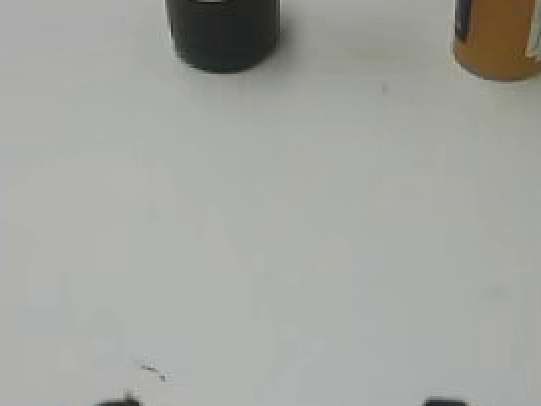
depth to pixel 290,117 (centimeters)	50.4
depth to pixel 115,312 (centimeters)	42.3
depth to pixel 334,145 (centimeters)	49.0
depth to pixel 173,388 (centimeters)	39.8
